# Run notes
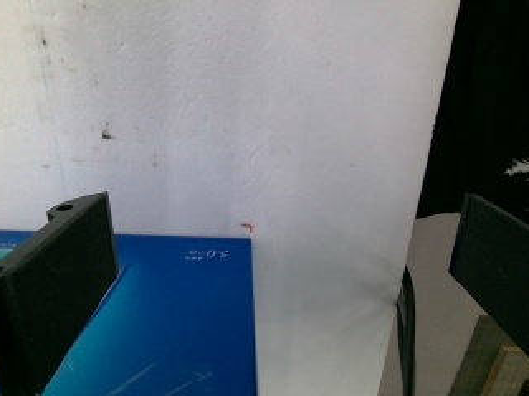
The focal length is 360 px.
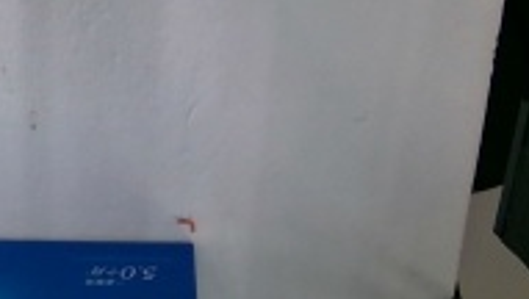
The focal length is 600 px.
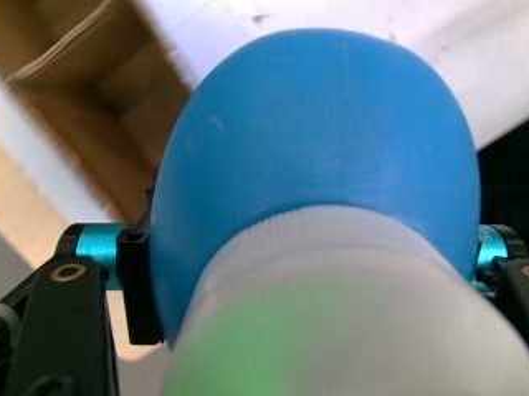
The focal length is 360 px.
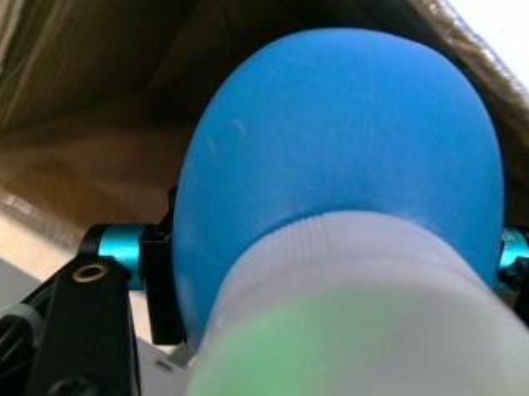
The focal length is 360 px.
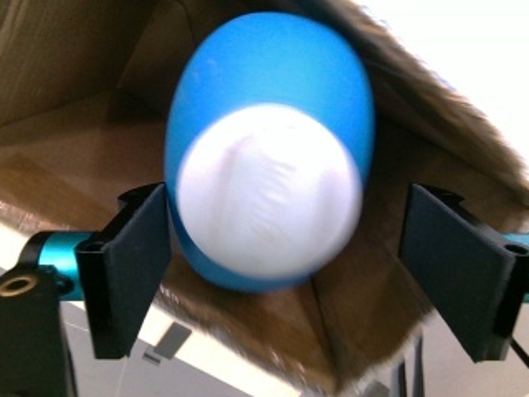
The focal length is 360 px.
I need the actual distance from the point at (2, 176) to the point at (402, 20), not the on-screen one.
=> 23.4cm.
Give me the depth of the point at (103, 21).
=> 16.6cm.
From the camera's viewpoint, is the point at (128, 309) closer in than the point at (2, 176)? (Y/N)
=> Y.
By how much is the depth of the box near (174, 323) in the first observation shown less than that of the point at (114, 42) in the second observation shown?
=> 6.2cm.
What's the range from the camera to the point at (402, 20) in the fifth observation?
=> 23.0cm.
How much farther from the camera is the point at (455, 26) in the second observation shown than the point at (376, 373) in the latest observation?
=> 18.5cm.
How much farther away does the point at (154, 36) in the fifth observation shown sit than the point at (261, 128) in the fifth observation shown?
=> 14.6cm.
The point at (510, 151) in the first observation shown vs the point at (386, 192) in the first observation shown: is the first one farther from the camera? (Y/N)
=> Y.
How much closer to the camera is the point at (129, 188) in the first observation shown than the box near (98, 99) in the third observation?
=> 6.8cm.
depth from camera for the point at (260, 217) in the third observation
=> 8.4cm.
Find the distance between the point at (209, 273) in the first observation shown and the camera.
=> 25.8cm.
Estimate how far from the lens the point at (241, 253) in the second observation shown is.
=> 32.3cm.
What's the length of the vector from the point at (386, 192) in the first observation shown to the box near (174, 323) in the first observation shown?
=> 19.7cm.
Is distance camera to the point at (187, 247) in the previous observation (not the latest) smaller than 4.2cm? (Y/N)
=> N.
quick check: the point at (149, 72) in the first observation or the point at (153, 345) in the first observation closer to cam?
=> The point at (153, 345) in the first observation.
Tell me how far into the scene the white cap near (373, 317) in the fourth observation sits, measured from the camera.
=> 5.6cm.
